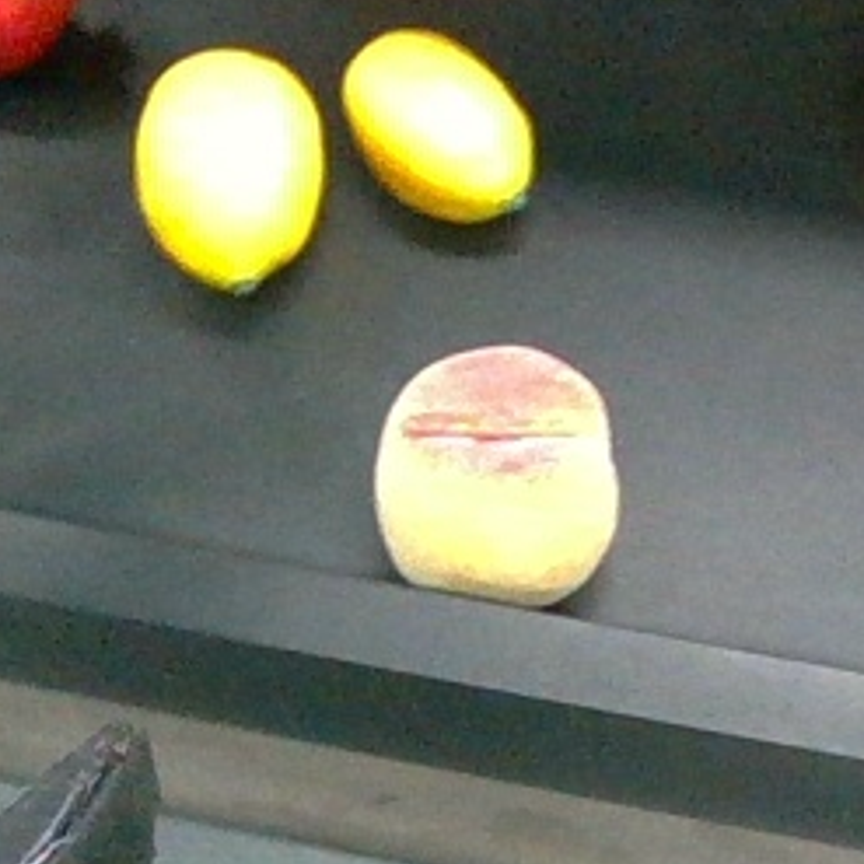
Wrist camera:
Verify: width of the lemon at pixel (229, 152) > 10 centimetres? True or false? False
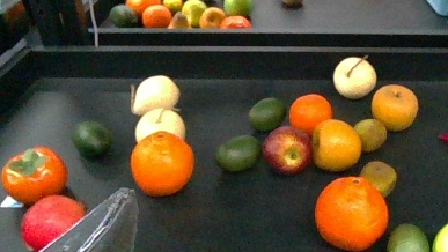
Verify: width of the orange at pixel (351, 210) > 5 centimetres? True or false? True
